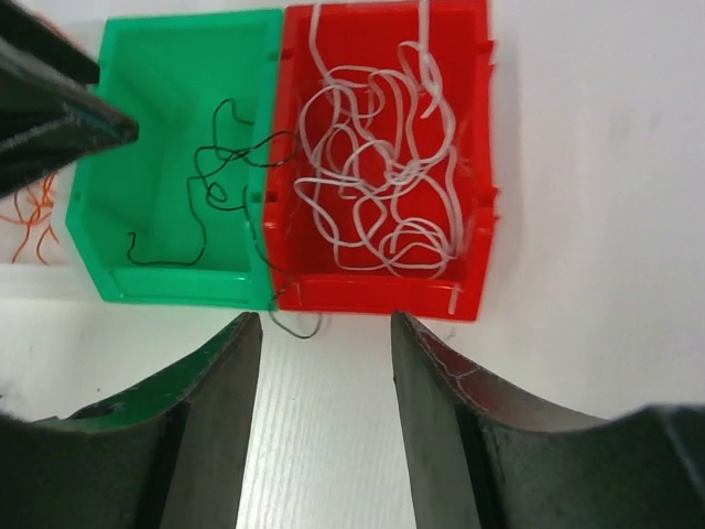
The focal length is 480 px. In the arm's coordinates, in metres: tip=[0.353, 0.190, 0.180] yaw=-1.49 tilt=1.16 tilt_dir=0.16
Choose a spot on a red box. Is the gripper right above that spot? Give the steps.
Red box: pixel (364, 28)
Going straight down, the gripper lands at: (371, 359)
Error right in the picture ≈ 0.007 m
Error up in the picture ≈ 0.190 m
Picture right, in the arm's axes = (cos(yaw), sin(yaw)) = (cos(-1.49), sin(-1.49)) = (0.081, -0.997)
Picture up, in the arm's axes = (-sin(yaw), cos(yaw)) = (0.997, 0.081)
Move = error right × picture right + error up × picture up = 0.007 × (0.081, -0.997) + 0.190 × (0.997, 0.081) = (0.190, 0.008) m
New position = tip + move = (0.353, 0.190) + (0.190, 0.008) = (0.543, 0.198) m
Distance to move = √(0.190² + 0.008²) = 0.190 m
Lined up (within 0.02 m)? 0.190 ≥ 0.02, so no
